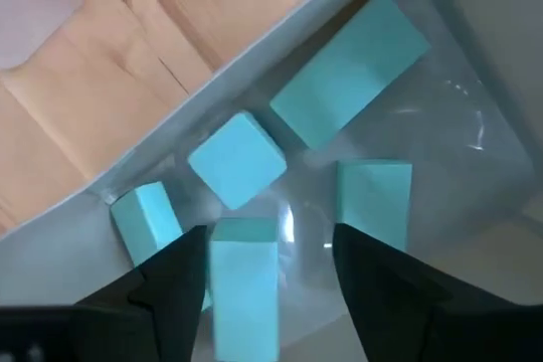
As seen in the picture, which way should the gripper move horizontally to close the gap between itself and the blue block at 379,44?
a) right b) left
a
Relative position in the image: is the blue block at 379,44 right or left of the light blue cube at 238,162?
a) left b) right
b
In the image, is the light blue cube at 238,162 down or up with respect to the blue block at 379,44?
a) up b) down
b
